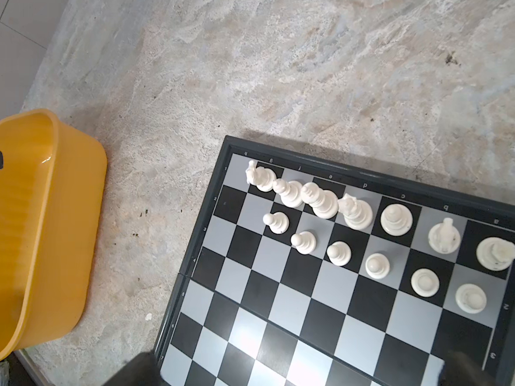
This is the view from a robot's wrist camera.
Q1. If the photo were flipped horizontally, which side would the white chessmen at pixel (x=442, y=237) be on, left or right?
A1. left

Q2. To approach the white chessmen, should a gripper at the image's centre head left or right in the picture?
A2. right

